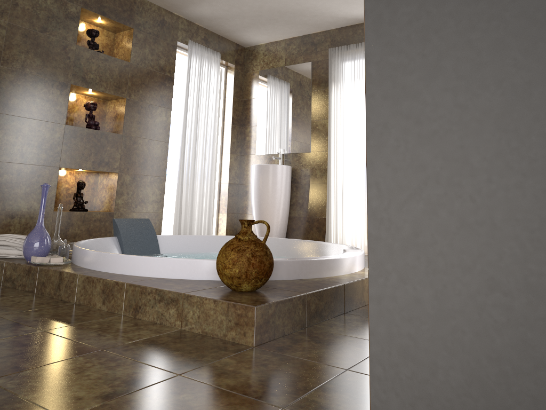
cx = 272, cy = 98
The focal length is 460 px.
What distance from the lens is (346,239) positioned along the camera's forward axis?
4.71 m

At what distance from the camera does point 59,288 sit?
2.15 meters

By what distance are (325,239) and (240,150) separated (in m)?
1.59

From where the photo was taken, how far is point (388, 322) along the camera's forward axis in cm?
69

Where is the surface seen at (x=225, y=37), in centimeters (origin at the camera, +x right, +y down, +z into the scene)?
(-60, -77, 577)

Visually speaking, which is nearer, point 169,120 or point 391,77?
point 391,77

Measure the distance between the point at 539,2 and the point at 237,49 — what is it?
540 cm

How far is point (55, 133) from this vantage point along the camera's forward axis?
3821mm

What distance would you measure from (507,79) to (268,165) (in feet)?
14.5

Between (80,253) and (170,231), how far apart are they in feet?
11.5

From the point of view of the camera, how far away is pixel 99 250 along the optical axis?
2.99 meters

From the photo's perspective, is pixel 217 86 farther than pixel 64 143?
Yes

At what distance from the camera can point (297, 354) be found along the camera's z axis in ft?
4.74

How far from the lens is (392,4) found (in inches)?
31.1

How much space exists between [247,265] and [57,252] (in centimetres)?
138

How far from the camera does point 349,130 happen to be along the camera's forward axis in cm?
498

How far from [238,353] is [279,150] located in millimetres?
4033

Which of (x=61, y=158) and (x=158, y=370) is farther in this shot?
(x=61, y=158)

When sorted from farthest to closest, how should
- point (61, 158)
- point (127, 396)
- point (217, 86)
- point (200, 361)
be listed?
point (217, 86)
point (61, 158)
point (200, 361)
point (127, 396)

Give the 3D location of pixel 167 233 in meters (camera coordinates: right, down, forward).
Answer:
(-1.32, 1.68, 5.76)

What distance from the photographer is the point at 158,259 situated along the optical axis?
2.08 m

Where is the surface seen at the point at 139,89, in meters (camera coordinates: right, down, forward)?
(-1.33, -0.09, 4.59)

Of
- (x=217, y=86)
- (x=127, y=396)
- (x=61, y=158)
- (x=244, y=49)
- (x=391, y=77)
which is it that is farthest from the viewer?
(x=244, y=49)
